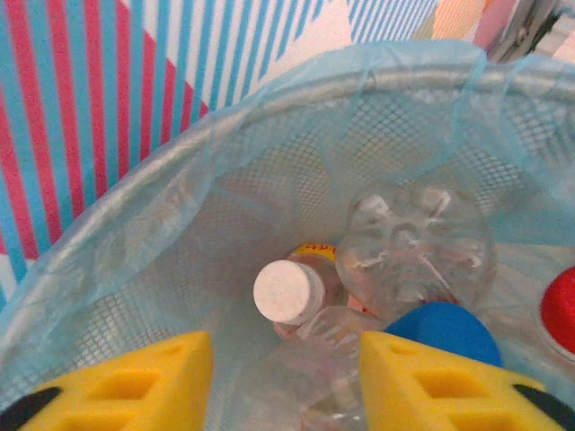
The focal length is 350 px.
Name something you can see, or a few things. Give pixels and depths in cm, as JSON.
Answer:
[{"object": "blue cap", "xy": [445, 331], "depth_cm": 10.5}]

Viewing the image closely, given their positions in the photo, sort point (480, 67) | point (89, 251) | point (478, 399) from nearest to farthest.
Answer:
point (478, 399), point (480, 67), point (89, 251)

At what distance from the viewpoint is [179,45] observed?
4.68 inches

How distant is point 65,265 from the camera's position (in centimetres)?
11.7

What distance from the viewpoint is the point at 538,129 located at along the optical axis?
0.326 ft

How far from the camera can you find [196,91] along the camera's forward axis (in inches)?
5.37

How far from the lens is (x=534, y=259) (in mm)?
137

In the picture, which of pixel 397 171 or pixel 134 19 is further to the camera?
pixel 397 171

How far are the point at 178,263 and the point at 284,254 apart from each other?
0.245 ft

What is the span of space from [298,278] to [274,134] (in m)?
0.073

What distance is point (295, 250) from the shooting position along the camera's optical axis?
21.5 cm

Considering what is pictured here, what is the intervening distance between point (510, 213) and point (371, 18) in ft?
0.433

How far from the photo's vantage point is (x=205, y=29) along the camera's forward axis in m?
0.122

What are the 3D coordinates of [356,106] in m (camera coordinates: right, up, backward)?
(0.024, 0.035, -0.113)

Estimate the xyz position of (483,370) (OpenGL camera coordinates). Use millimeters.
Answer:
(39, -30, -68)

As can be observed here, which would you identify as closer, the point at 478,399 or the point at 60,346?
the point at 478,399

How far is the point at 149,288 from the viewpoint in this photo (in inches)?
6.08

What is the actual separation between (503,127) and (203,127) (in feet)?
0.302
